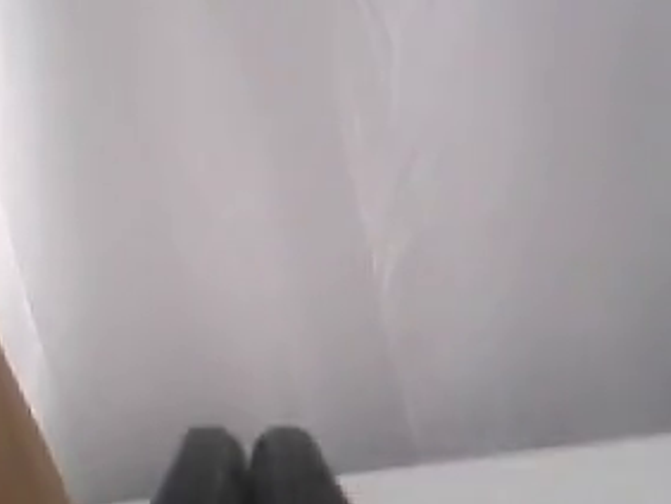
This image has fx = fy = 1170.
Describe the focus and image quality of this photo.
Blurry, with low detail.
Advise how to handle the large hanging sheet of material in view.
Pinch it gently at a fold or edge and move slowly so it doesn't snag or tear.
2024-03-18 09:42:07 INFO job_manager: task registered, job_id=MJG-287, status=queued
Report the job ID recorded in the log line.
MJG-287
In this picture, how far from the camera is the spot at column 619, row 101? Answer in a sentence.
From the viewpoint of this photo, the spot at column 619, row 101 is 77.3 centimeters away.
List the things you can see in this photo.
A pale, curtain-like sheet, two dark gripper fingertips, a white surface at the bottom and a brown edge at the lower left.
